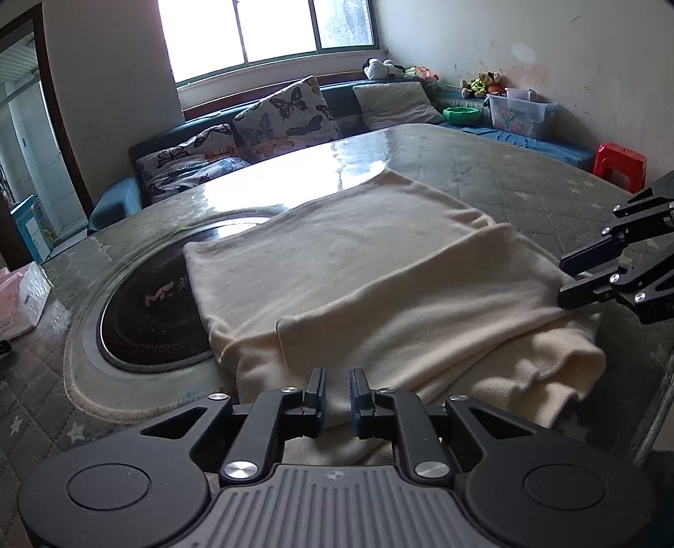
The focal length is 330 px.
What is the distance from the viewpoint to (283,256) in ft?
1.024

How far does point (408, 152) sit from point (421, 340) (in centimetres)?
45.8

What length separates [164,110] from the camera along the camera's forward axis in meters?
1.702

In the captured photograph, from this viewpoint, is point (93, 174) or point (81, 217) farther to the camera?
point (81, 217)

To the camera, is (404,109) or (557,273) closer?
(557,273)

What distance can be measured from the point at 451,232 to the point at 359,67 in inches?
121.97

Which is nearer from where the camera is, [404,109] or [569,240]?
[569,240]

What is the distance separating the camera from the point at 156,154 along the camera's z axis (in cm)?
162.8

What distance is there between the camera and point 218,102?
2074 mm

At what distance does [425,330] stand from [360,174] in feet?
1.145

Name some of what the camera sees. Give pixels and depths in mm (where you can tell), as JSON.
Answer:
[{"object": "red stool", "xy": [619, 160]}, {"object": "window", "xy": [265, 21]}, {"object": "dark round hob", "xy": [149, 321], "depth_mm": 273}, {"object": "sofa", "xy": [175, 134], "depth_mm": 1705}]

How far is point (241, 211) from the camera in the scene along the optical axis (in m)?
0.438

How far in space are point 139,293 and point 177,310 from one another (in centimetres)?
8.1

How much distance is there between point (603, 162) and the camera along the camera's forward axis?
1.194 m

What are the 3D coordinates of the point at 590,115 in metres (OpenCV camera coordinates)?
(1.550, -1.018, 1.387)

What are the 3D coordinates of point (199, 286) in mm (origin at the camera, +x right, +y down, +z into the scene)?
(-129, 10, 289)

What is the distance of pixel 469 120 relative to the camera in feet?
6.398

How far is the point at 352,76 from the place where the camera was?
97.24 inches
